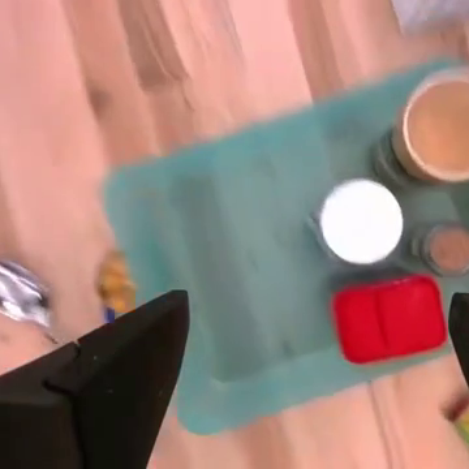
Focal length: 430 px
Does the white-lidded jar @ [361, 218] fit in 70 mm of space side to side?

Yes

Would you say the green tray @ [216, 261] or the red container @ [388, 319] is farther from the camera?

The green tray is further.

